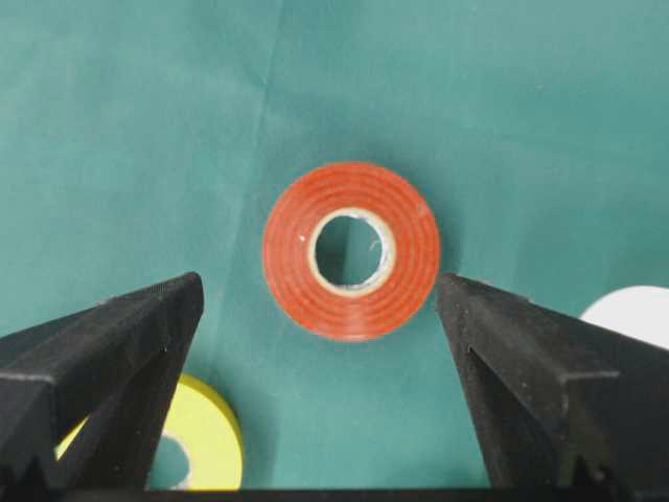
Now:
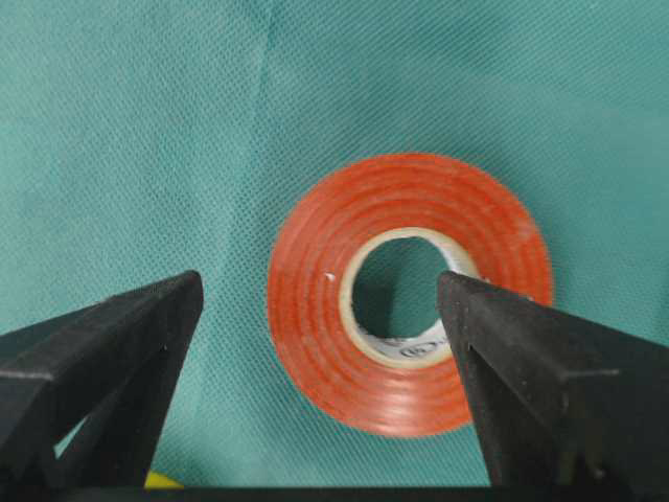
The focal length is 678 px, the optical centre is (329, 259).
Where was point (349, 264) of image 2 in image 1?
[314, 230]
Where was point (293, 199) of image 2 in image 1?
[280, 195]
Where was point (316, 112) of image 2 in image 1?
[294, 140]
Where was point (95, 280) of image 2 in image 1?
[154, 246]
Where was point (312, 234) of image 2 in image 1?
[291, 212]
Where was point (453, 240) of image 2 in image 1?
[378, 215]
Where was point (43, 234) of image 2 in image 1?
[122, 217]
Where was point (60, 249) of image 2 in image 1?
[132, 226]
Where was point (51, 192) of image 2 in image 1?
[128, 191]
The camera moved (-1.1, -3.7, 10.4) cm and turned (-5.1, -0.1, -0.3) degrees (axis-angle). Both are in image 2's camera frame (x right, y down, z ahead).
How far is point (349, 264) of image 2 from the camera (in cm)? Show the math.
In image 1: (314, 230)
Lens distortion: small
Corrected for the turn = (314, 230) rotated by (5.1, 0.1, 0.3) degrees = (315, 169)
Disparity in y = 169 - 264 = -95 px
Pixels from centre = 169 - 259 = -90 px
Depth = (focal length * move down - pixels from centre * move ahead) / disparity = (678 * (-3.7) - (-90) * 10.4) / (-95) = (-2508.6 - (-936)) / (-95) = -1572.6 / (-95) = 16.6 cm
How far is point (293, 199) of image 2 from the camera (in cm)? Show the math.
In image 1: (280, 195)
Lens distortion: small
Corrected for the turn = (280, 195) rotated by (5.1, 0.1, 0.3) degrees = (281, 133)
Disparity in y = 133 - 199 = -66 px
Pixels from centre = 133 - 259 = -126 px
Depth = (focal length * move down - pixels from centre * move ahead) / disparity = (678 * (-3.7) - (-126) * 10.4) / (-66) = (-2508.6 - (-1310.4)) / (-66) = -1198.2 / (-66) = 18.2 cm
